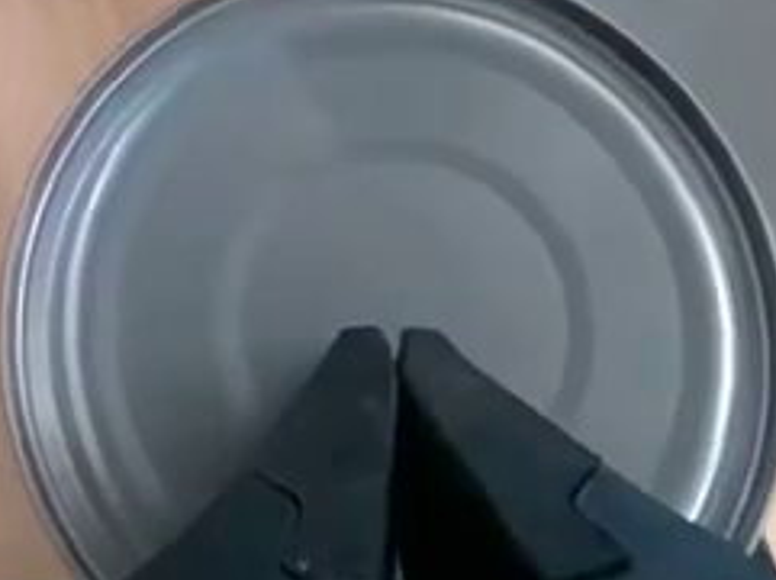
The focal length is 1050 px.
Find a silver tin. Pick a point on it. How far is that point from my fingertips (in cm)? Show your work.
Where the fingertips would meet: at (393, 376), depth ≈ 10.9 cm
Silver tin: at (384, 146), depth ≈ 11.7 cm
Forward = object depth − fingertip depth = 11.7 − 10.9 = 0.8 cm
Right of the fingertips ≈ 0.0 cm
Down from the fingertips ≈ -2.4 cm
Straight-line distance = √(forward² + right² + down²) = √(0.8² + 0.0² + (-2.4)²) = 2.5 cm
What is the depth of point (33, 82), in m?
0.175
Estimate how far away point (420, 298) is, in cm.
11.5
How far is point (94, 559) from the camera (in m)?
0.106
